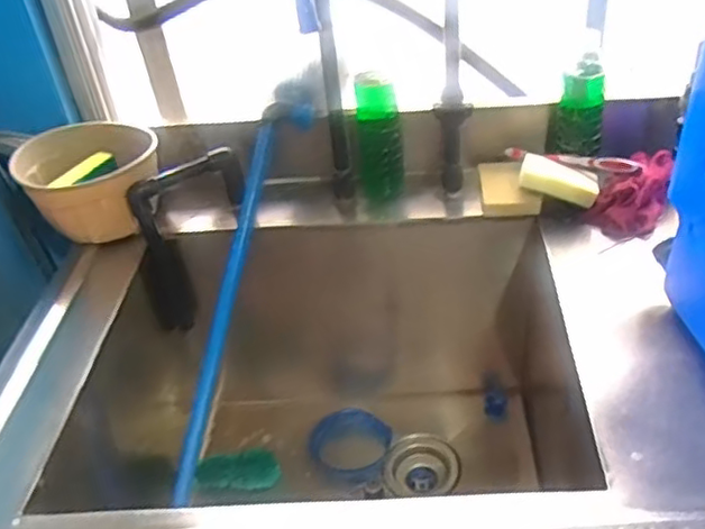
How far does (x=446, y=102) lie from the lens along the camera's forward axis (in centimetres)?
87.5

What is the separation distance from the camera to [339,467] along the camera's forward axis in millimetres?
1032

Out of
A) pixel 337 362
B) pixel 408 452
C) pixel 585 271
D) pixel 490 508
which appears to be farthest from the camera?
pixel 337 362

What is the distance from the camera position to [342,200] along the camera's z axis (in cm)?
97.7

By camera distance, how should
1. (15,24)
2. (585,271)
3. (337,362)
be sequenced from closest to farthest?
(585,271)
(15,24)
(337,362)

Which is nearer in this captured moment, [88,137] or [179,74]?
[88,137]

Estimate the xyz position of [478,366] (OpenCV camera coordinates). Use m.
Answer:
(0.206, 0.167, 1.126)

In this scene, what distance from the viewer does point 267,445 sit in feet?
3.541

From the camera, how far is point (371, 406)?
1141mm

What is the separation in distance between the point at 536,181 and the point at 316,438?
50.8cm

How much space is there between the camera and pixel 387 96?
0.899m

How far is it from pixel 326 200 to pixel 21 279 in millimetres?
485

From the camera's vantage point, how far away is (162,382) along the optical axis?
1.148 metres

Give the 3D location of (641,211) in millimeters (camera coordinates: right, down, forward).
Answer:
(367, -67, 859)

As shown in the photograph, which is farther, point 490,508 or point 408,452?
point 408,452

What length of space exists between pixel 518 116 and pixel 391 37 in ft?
0.714

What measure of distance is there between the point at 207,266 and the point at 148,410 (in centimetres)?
26.3

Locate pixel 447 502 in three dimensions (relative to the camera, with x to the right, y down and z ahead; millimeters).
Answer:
(85, 212, 618)

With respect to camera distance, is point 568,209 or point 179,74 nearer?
point 568,209

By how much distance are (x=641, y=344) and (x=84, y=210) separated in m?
0.681

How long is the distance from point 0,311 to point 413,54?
70.0 cm

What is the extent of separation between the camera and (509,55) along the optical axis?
101.6cm

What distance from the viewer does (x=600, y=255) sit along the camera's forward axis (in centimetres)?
84.0
